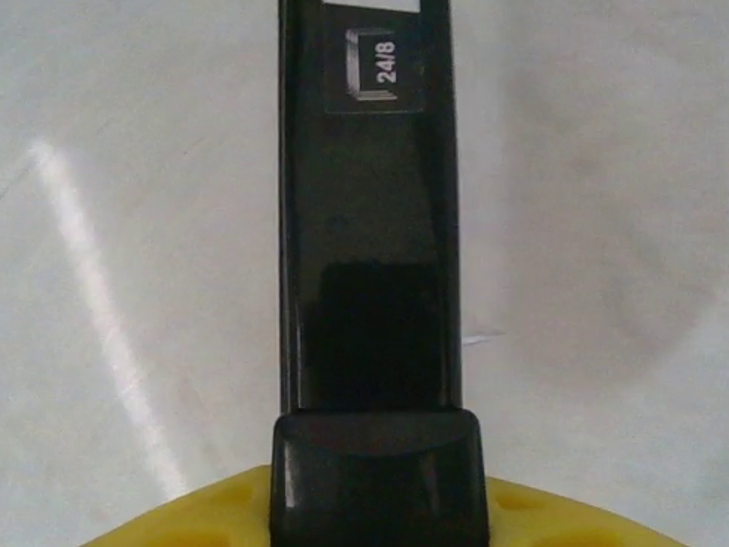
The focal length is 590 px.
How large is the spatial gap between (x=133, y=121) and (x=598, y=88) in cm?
11.1

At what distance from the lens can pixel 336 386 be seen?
7.1 centimetres

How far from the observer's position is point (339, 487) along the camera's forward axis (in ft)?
0.211

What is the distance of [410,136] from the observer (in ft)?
0.246

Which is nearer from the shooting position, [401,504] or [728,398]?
[401,504]

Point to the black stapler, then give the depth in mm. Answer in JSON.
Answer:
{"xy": [365, 220], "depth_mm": 73}

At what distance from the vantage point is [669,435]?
14.6 centimetres

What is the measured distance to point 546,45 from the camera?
0.459ft

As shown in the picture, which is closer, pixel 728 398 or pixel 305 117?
pixel 305 117

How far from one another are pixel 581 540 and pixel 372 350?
0.032 metres

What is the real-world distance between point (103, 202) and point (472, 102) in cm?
9.2

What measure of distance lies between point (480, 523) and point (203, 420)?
0.096 metres

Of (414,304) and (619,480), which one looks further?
(619,480)

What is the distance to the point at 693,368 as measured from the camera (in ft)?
0.476

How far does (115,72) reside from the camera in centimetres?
13.9

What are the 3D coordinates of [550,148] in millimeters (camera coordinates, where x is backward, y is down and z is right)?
(-141, -30, 44)

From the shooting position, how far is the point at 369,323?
0.235 ft

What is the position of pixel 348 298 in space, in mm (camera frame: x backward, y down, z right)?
(-72, 3, -2)
